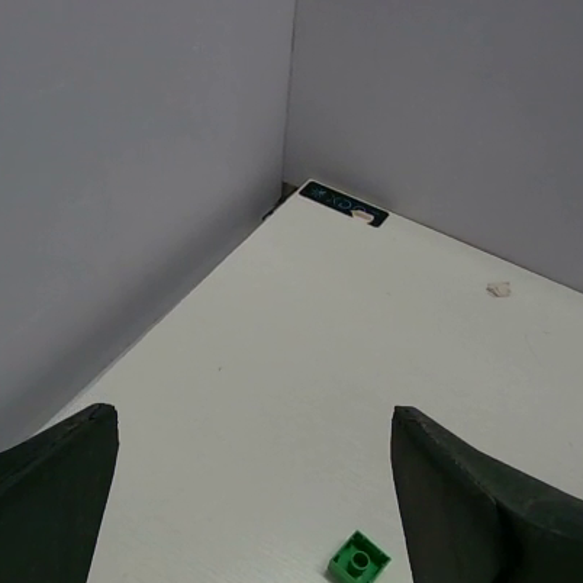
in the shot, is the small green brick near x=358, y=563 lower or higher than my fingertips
lower
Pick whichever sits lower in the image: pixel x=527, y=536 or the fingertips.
pixel x=527, y=536
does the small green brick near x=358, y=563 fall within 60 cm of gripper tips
yep
